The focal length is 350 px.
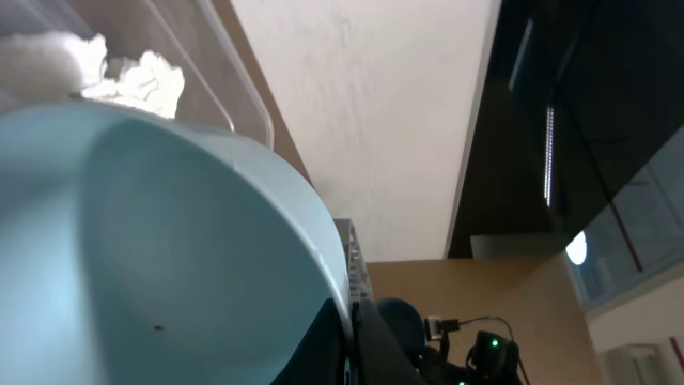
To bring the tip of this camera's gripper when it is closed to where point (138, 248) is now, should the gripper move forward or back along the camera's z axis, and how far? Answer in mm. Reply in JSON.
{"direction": "forward", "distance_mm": 33}

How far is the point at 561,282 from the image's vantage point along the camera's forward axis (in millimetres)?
1214

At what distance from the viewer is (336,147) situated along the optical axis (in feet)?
2.42

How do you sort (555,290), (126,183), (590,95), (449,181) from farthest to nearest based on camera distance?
1. (555,290)
2. (449,181)
3. (590,95)
4. (126,183)

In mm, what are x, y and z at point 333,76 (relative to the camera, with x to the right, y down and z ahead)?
(-17, -195, 582)

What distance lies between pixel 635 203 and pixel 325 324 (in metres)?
2.48

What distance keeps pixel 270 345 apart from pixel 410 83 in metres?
0.54

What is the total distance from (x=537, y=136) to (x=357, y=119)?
431 mm

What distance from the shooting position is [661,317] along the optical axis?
2.00m

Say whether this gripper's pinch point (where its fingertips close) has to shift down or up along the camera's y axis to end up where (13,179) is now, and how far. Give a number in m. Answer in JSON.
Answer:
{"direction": "up", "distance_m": 0.038}

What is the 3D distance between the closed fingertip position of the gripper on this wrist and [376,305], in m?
0.94

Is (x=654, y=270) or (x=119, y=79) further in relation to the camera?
(x=654, y=270)

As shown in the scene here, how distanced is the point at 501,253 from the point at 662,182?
1.20 m

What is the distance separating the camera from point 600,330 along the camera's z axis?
223.0cm

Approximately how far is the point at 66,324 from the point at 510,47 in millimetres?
676

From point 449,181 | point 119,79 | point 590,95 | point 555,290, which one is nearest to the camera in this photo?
point 119,79

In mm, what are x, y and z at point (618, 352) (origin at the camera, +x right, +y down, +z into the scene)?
(1837, 1069, 2303)

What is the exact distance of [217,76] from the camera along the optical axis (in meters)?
0.26

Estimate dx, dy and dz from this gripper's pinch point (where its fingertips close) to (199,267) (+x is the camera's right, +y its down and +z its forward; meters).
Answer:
(-0.054, -0.005, 0.036)

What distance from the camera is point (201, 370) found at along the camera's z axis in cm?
13.5

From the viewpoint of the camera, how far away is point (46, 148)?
9.4 centimetres

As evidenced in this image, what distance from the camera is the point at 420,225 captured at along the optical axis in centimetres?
104.9

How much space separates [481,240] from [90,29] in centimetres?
122.5

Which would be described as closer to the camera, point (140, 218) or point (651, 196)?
point (140, 218)

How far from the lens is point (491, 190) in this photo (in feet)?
3.04

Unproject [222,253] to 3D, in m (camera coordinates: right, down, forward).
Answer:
(-0.045, 0.023, 0.128)

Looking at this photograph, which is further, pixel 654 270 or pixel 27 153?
pixel 654 270
